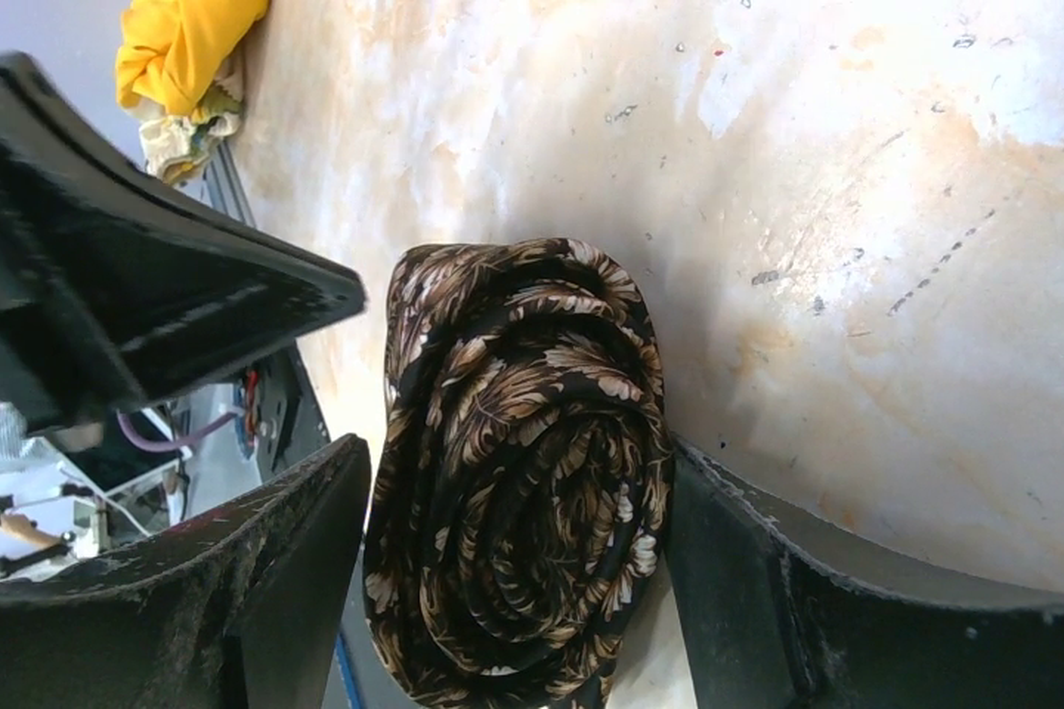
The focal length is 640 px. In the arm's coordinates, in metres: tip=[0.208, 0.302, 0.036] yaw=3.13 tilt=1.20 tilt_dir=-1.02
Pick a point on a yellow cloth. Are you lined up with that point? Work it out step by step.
Yellow cloth: pixel (182, 33)
Spot straight below the gripper: (608, 440)
Gap right in the image: about -0.366 m
Gap up in the image: about 0.257 m
Image right, in the arm's axes = (cos(yaw), sin(yaw)) = (cos(3.13), sin(3.13)) = (-1.000, 0.012)
Image up, in the arm's axes = (-sin(yaw), cos(yaw)) = (-0.012, -1.000)
Move = gap right * image right + gap up * image up = -0.366 * (-1.000, 0.012) + 0.257 * (-0.012, -1.000) = (0.363, -0.261) m
New position = tip + move = (0.208, 0.302) + (0.363, -0.261) = (0.571, 0.041) m
Length of the move = sqrt(0.363^2 + (-0.261)^2) = 0.447 m
Lined up (within 0.02 m)? 0.447 >= 0.02, so no
